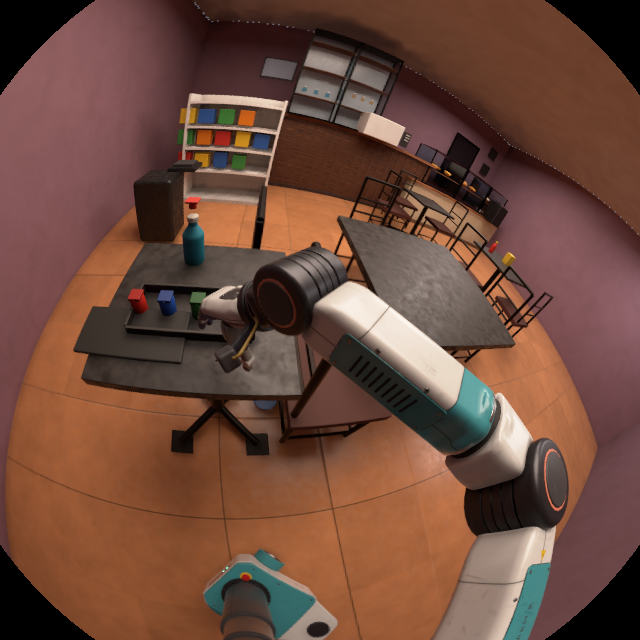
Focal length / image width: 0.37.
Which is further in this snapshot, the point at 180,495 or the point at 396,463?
the point at 396,463

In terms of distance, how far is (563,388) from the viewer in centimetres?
239.2

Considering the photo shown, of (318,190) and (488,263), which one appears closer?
(318,190)

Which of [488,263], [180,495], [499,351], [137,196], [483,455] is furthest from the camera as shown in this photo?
[488,263]

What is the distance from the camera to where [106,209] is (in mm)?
1579

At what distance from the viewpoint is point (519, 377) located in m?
2.130

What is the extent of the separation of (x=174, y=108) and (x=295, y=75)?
2219 mm

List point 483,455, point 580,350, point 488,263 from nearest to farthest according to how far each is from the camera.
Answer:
point 483,455
point 580,350
point 488,263

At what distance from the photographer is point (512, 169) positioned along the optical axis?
12.686 feet

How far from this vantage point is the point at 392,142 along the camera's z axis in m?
2.833

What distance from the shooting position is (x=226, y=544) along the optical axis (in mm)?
685

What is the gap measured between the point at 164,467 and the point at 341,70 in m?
4.954

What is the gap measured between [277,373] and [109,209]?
111.25 inches

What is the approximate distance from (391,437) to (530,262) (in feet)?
18.433

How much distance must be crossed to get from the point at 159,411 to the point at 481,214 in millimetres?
6610

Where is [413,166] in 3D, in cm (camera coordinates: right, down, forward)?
(174.9, -287.1, 351.8)

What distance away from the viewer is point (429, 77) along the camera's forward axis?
253.0 cm

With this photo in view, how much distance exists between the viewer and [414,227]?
333.7cm

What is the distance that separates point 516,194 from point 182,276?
7139 millimetres

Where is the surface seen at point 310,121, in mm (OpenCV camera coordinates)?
(-148, -3090, 2755)

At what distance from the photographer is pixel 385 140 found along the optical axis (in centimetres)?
280.4

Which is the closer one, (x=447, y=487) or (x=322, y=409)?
(x=322, y=409)

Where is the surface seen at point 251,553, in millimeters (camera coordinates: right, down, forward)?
(-324, 1106, 688)
